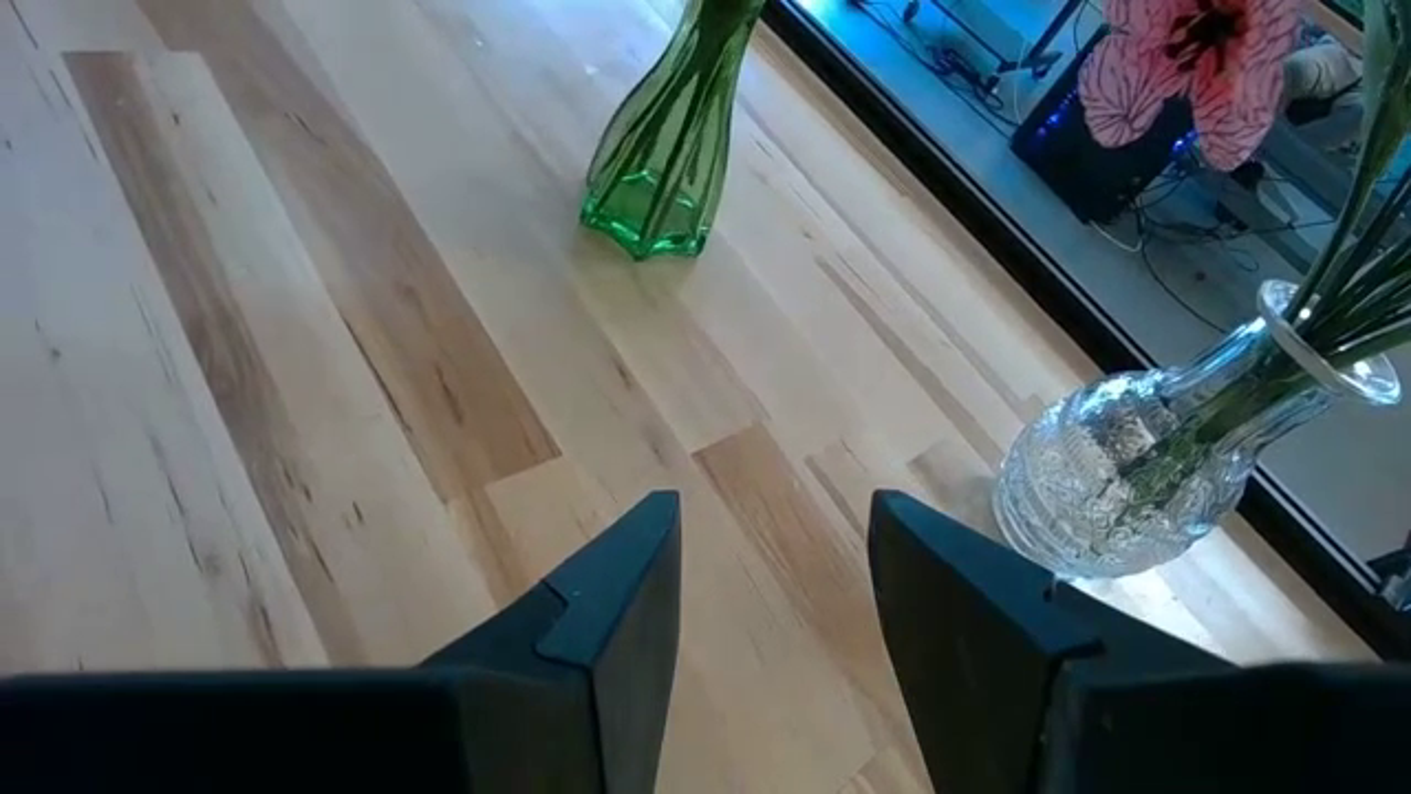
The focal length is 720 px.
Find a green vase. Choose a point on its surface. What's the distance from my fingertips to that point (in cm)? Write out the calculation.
Where the fingertips would meet: pixel (789, 522), depth ≈ 10.9 cm
Green vase: pixel (664, 151), depth ≈ 29.3 cm
Forward = object depth − fingertip depth = 29.3 − 10.9 = 18.4 cm
Right of the fingertips ≈ -3.3 cm
Down from the fingertips ≈ -12.0 cm
Total distance = √(forward² + right² + down²) = √(18.4² + (-3.3)² + (-12.0)²) = 22.2 cm
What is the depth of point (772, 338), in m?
0.32
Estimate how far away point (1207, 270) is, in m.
2.74
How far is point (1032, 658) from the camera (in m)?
0.06
